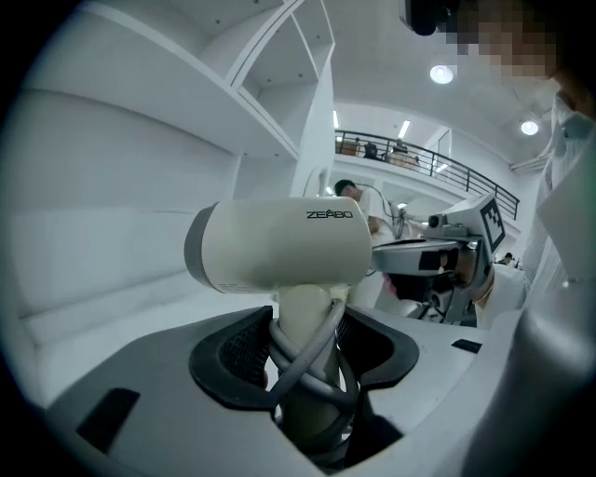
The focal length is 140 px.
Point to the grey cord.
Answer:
[321,340]

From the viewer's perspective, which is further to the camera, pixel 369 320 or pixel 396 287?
pixel 396 287

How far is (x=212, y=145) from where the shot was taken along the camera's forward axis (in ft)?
1.170

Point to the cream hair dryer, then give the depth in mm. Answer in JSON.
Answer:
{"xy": [280, 247], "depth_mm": 77}

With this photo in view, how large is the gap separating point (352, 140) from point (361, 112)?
37.79 inches

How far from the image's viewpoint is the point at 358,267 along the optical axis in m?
0.082

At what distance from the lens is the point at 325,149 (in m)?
1.409

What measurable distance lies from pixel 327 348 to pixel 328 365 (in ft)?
0.035

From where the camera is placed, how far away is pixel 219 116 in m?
0.202

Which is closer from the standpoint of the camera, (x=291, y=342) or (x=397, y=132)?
(x=291, y=342)

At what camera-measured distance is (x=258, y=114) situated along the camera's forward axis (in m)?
0.205

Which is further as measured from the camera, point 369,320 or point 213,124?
point 213,124

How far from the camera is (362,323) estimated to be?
0.062 metres

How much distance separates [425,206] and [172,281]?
16.776 ft

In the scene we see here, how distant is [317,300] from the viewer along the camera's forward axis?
3.02 inches

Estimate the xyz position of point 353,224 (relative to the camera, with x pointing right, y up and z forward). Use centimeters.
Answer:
(3.1, 0.8, 8.0)

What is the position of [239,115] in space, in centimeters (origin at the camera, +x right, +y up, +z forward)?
(-11.2, 22.5, 19.6)

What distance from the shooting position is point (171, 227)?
1.061 ft

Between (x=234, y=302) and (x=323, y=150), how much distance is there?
61.02 inches
